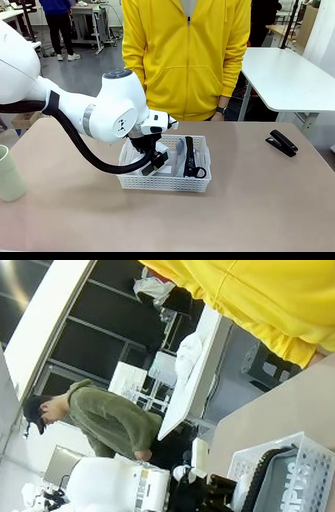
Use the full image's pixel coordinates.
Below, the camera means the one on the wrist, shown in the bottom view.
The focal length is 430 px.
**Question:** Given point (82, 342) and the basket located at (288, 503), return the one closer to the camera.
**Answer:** basket located at (288, 503)

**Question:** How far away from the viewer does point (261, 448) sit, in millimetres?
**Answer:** 736

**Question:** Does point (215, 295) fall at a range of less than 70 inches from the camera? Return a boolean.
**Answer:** true

